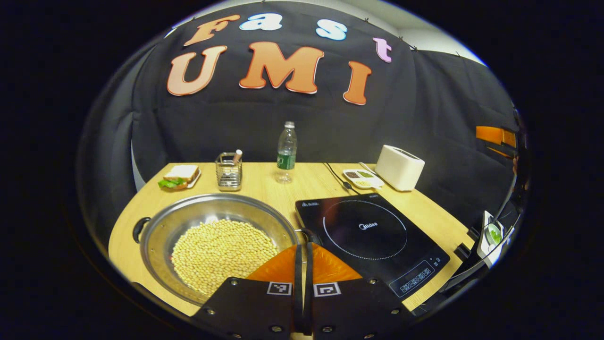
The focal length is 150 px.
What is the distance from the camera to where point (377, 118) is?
2.631ft

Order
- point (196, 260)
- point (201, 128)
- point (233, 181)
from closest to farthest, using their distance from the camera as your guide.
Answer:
point (196, 260)
point (233, 181)
point (201, 128)

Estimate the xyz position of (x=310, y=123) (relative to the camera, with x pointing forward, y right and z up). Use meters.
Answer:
(0.728, 0.046, 0.286)

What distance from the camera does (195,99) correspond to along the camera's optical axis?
500 millimetres

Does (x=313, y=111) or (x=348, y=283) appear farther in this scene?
(x=313, y=111)

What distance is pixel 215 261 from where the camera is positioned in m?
0.188

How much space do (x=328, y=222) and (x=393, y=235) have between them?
0.150 m

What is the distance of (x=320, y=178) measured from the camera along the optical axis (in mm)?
607

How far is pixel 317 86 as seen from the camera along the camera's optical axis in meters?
0.632

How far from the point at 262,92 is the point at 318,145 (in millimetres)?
424

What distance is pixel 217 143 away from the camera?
66.1 cm

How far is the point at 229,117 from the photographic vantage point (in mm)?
608

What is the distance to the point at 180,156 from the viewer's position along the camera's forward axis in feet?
2.092

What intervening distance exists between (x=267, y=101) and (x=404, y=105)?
3.018 feet

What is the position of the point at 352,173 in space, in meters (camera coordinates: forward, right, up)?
(0.654, 0.228, 0.000)

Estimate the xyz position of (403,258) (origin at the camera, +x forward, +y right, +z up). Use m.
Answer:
(0.190, 0.191, -0.183)

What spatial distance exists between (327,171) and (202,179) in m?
0.536

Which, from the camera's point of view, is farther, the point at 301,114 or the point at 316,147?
the point at 316,147

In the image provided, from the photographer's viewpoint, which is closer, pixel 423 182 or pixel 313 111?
pixel 313 111

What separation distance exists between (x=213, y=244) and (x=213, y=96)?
67.8cm

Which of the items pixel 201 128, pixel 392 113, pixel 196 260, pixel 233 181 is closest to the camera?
pixel 196 260

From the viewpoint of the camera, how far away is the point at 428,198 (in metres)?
0.518

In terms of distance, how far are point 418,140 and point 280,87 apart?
1.029m
